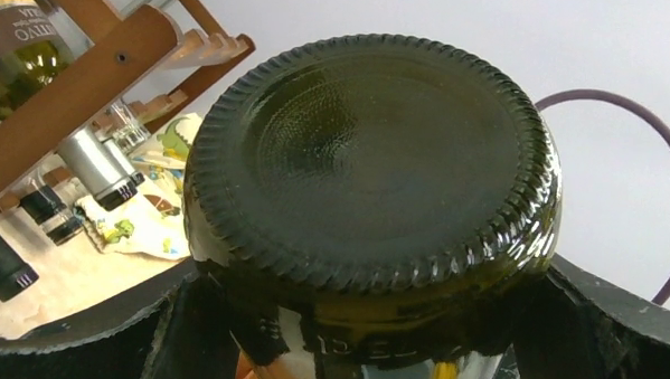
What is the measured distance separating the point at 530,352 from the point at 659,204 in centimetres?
81.8

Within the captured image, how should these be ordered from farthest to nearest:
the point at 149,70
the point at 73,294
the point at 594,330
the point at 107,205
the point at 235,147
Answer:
the point at 73,294 → the point at 107,205 → the point at 149,70 → the point at 235,147 → the point at 594,330

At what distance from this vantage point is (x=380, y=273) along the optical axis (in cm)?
7.8

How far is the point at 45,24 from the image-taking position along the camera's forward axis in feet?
1.143

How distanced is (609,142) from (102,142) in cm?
73.2

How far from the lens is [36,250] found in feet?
1.608

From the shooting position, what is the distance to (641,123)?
746 mm

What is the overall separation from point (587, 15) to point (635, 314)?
32.04 inches

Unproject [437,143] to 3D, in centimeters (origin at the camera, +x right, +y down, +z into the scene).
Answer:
(2.0, -0.9, 9.3)

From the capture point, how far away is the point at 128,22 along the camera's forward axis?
0.953 feet

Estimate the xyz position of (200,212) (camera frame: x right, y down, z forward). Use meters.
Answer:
(-0.024, 0.004, 0.090)

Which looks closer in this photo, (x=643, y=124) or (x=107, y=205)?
(x=107, y=205)

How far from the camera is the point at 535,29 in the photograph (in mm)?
754

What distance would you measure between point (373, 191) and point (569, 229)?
2.619 ft

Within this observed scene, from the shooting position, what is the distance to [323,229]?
0.277 feet

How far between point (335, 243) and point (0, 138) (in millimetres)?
304

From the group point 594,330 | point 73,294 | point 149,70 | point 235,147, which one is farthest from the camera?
point 73,294

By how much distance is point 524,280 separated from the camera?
3.38 inches

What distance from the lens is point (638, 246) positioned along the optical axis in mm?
772

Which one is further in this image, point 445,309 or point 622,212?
point 622,212

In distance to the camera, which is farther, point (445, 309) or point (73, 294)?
point (73, 294)

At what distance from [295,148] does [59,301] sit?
465mm

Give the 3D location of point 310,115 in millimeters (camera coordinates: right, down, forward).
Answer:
(-5, -15, 100)
